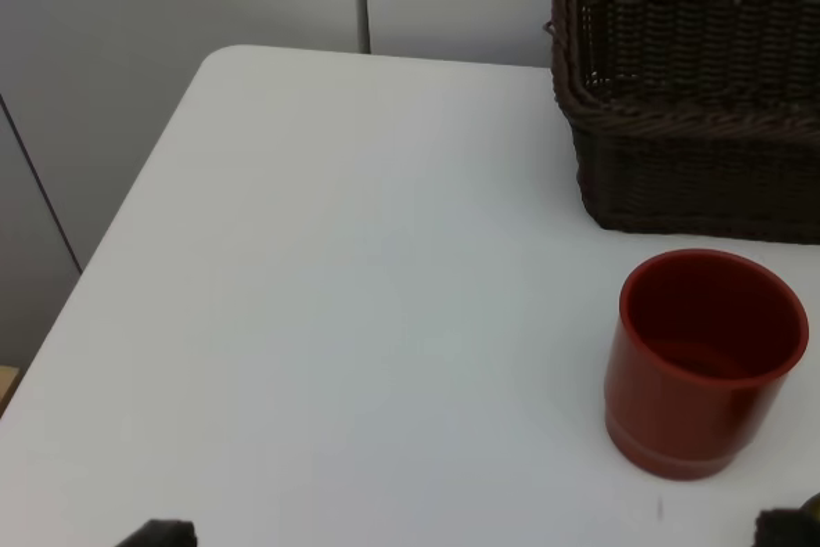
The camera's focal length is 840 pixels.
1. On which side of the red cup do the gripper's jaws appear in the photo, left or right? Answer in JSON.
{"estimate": "left"}
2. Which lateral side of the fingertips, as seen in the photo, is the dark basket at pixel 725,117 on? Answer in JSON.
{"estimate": "right"}
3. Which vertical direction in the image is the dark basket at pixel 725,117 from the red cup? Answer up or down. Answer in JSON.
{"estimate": "up"}
